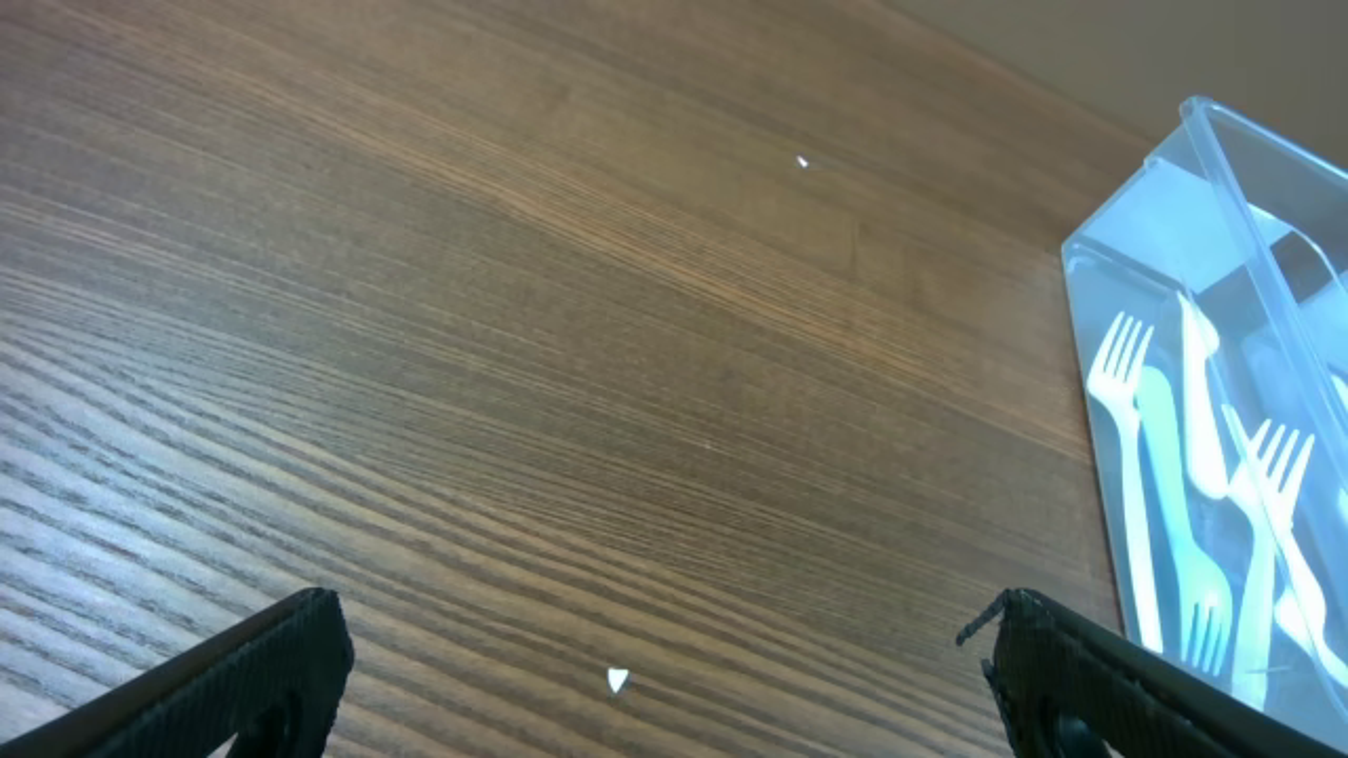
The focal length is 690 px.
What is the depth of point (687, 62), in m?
0.387
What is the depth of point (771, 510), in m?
0.242
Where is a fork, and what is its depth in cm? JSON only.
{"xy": [1195, 641], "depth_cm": 25.3}
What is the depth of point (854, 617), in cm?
23.0
